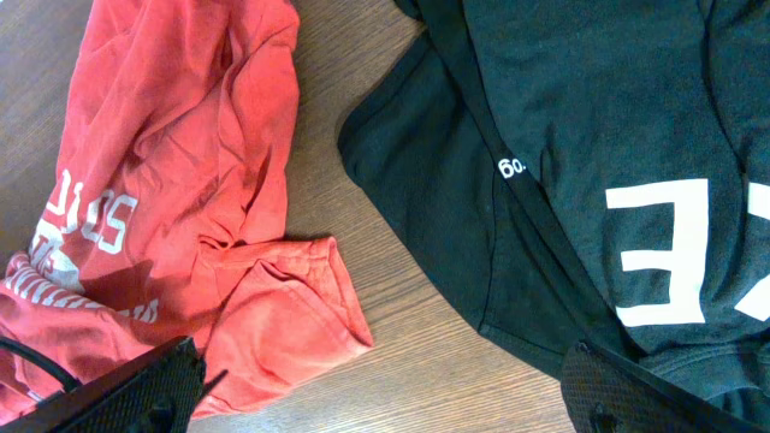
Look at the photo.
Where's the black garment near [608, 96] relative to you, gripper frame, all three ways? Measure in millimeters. Right: 124 mm, up: 42 mm, forward: 151 mm.
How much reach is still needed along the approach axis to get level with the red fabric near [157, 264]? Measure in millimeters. Approx. 204 mm.
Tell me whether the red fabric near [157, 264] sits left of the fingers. Yes.
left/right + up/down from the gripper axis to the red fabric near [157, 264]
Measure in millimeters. Left: 189 mm, down: 100 mm.
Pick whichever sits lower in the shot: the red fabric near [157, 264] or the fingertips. The fingertips.
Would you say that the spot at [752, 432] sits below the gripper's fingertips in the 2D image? Yes.
